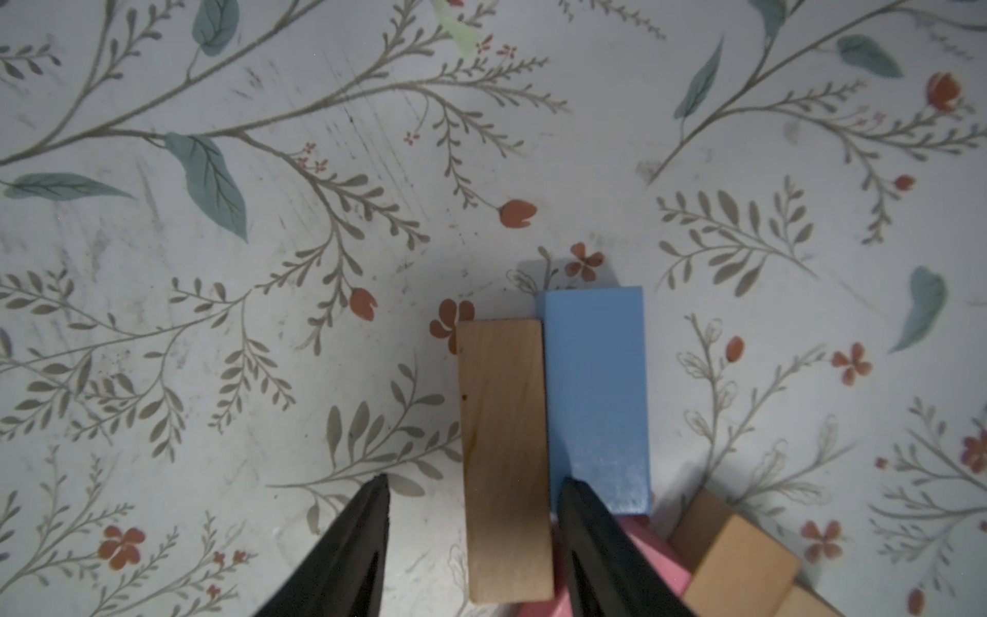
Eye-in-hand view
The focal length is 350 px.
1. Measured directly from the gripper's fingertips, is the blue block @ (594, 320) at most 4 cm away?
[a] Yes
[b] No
b
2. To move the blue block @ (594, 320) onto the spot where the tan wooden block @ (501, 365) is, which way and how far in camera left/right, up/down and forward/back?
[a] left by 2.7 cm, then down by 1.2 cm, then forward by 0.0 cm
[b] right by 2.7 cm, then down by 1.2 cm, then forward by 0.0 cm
a
